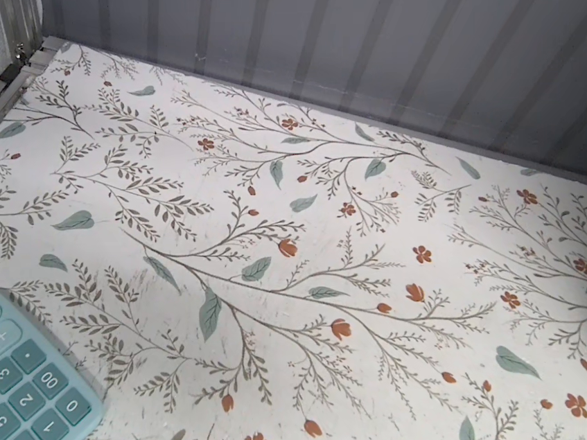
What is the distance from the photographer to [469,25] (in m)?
0.472

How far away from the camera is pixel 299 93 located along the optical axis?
538 millimetres

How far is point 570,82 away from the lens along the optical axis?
19.88 inches

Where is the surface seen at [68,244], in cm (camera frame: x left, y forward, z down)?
(17.4, 33.5, 1.8)

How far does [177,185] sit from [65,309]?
14.0 cm

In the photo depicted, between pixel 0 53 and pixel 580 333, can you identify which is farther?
pixel 0 53

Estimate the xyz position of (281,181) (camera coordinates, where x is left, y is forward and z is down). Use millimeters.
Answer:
(14, 432, -32)

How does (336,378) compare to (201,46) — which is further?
(201,46)

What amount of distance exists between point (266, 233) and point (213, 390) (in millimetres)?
132

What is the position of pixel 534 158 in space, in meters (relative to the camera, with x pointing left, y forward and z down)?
(-0.255, 0.570, -0.062)

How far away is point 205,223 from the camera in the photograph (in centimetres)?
38.2

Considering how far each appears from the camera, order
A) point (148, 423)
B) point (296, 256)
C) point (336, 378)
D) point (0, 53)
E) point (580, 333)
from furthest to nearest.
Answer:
point (0, 53), point (580, 333), point (296, 256), point (336, 378), point (148, 423)

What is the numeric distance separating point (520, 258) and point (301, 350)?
0.735 feet

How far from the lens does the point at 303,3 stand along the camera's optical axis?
0.467 m

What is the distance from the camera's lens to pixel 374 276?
0.394 m

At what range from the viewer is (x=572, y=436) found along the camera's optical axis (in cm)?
35.7

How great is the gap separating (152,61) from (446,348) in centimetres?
41.0

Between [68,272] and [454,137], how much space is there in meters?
0.433

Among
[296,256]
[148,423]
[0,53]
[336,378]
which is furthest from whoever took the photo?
[0,53]

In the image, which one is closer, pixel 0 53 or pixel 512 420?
pixel 512 420

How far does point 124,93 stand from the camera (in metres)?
0.450

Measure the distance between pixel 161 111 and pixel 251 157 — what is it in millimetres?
100

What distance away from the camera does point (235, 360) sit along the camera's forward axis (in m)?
0.320
